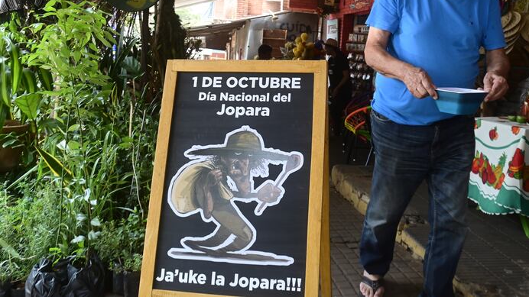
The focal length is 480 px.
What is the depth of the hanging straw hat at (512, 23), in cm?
490.2
